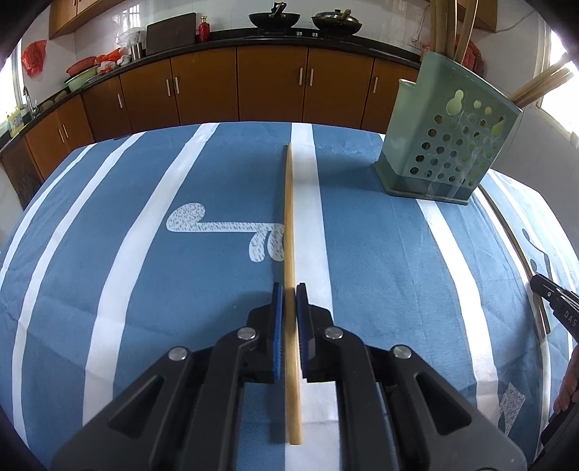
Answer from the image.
Q: Any idea how far pixel <183, 228> is from pixel <414, 158>?
Options: 20.6 cm | 10.1 cm | 2.4 cm | 4.9 cm
A: 20.6 cm
Q: Depth estimate for pixel <425, 102>, please.
Options: 3.0 cm | 25.7 cm | 6.1 cm | 12.5 cm
A: 12.5 cm
Q: distance from pixel <156, 72> to pixel <328, 392>?
Options: 84.8 cm | 148.2 cm
A: 148.2 cm
Q: Is pixel <183, 228> nearer to the point the photo was taken from than pixel <203, 71>?
Options: No | Yes
A: Yes
Q: How far back from the lens is pixel <156, 72>?
Options: 149.9 cm | 83.5 cm | 46.5 cm
A: 83.5 cm
